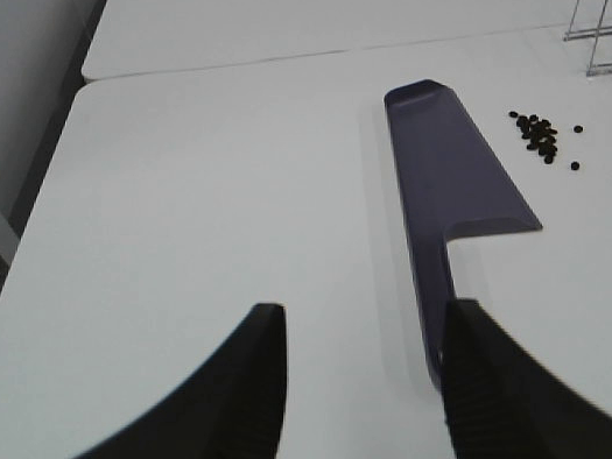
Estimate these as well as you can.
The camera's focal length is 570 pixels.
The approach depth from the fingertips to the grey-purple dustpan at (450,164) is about 29.9 cm.
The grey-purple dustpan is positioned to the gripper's right.
